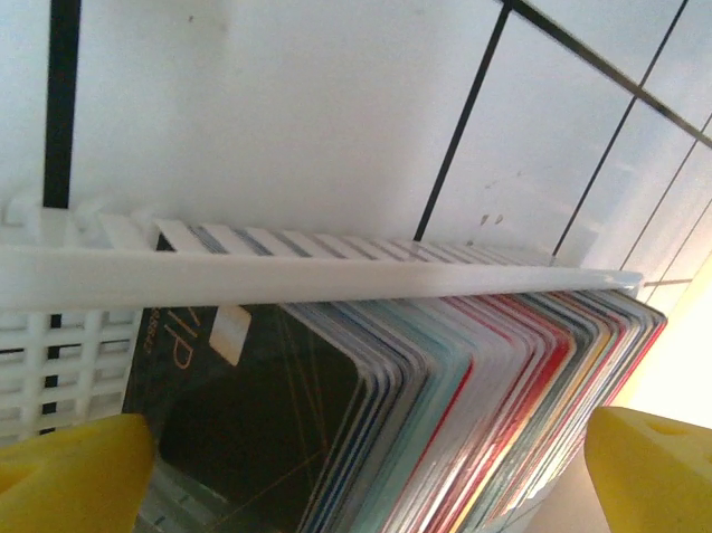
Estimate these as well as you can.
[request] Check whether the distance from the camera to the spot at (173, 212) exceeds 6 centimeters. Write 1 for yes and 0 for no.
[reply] 1
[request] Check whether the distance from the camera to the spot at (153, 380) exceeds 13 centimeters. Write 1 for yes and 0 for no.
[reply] 0
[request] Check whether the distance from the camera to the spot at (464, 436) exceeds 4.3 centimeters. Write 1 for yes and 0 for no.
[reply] 1
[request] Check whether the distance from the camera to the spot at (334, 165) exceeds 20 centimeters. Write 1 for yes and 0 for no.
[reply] 0
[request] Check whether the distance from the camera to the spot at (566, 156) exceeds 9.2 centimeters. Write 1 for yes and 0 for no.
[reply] 1
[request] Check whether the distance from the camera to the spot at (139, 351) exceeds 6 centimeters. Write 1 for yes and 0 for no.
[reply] 1
